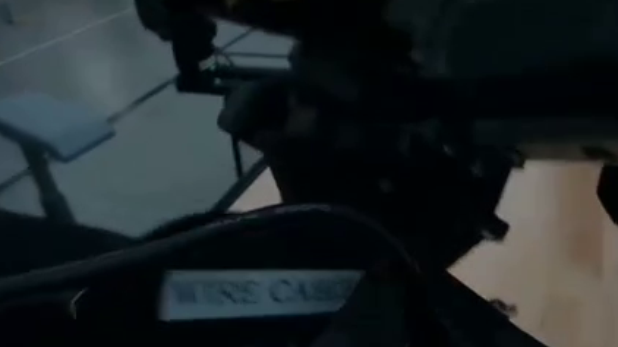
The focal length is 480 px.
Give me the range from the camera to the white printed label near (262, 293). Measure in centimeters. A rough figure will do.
12 centimeters.
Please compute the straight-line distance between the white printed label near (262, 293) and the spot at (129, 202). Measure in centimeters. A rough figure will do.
196 centimeters.
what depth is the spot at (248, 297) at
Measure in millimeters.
116 millimeters.
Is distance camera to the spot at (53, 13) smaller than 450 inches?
Yes.
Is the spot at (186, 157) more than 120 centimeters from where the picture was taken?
Yes.
